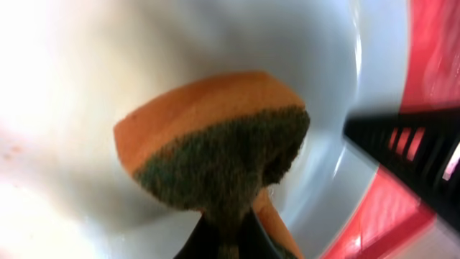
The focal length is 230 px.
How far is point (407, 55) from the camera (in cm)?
13.7
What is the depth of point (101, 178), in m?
0.077
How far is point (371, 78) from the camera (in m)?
0.130
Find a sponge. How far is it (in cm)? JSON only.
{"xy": [208, 141], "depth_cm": 7.5}
